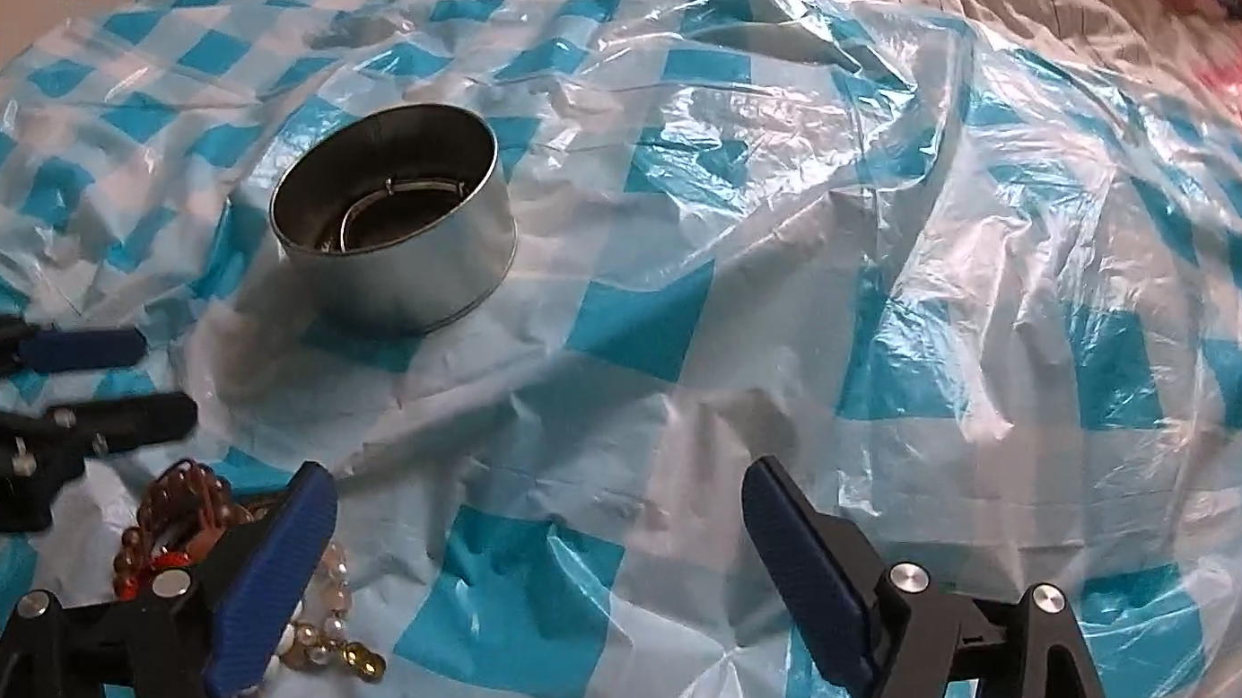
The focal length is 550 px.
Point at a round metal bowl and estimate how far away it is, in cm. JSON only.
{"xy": [394, 222], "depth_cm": 24.4}
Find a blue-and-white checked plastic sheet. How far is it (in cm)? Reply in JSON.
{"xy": [893, 251], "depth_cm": 17.5}
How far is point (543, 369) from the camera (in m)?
0.168
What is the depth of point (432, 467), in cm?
16.7
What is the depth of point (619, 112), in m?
0.290
